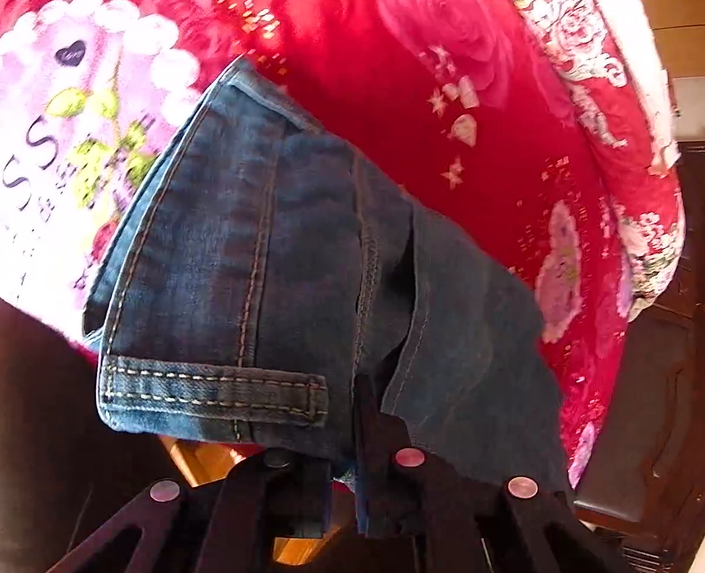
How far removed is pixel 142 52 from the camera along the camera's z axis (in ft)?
0.511

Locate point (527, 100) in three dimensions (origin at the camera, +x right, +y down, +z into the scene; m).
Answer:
(0.263, -0.278, 0.451)

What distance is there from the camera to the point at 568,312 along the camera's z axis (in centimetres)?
57.2

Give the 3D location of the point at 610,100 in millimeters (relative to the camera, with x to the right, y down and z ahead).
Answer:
(505, -363, 510)

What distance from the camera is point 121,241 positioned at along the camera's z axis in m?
0.158

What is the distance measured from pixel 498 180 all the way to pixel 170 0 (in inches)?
14.71

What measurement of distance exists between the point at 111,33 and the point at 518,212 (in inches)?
17.99

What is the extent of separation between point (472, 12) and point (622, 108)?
15.94 inches

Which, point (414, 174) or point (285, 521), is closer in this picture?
point (285, 521)

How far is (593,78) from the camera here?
19.51 inches

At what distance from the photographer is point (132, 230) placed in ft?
0.529

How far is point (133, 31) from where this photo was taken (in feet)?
0.491

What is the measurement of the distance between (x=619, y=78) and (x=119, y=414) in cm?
81.5

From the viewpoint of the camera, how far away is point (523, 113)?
443mm

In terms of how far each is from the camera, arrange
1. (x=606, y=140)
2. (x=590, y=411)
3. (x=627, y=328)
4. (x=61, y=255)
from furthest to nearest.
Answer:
1. (x=627, y=328)
2. (x=590, y=411)
3. (x=606, y=140)
4. (x=61, y=255)

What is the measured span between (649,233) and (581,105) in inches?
16.44

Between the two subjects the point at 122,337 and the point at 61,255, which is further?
the point at 61,255

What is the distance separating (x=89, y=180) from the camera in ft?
0.490

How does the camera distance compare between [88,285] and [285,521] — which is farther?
[88,285]

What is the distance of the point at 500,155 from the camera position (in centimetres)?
39.7

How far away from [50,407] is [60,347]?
0.036m

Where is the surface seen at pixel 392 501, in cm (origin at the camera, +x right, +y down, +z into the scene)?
(0.9, 4.4, 6.6)

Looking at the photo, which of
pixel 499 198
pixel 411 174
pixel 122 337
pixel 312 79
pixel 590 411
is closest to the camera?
pixel 122 337
